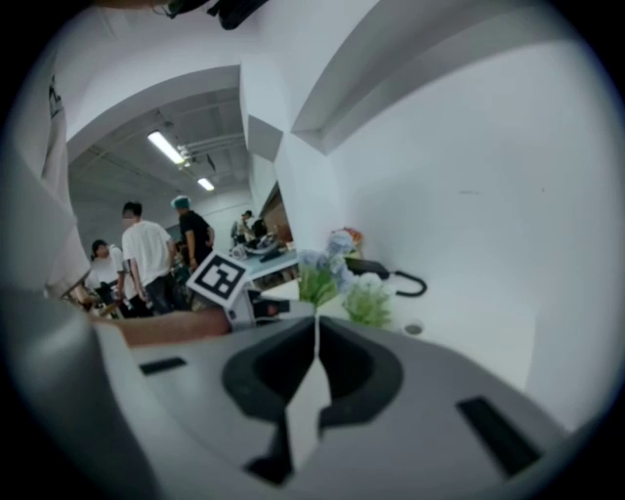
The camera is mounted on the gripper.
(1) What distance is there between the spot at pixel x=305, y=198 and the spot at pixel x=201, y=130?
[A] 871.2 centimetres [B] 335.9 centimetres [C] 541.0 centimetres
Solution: [B]
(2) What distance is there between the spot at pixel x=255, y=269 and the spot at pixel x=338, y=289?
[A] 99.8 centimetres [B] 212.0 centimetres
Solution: [A]
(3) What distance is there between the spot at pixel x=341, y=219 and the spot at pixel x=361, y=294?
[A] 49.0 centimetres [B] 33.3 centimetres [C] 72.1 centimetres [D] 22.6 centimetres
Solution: [A]
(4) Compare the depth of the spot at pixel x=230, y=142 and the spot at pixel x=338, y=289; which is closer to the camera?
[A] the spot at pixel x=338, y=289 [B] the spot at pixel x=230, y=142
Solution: [A]
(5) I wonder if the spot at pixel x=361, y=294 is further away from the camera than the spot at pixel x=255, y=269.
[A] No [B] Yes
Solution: [A]
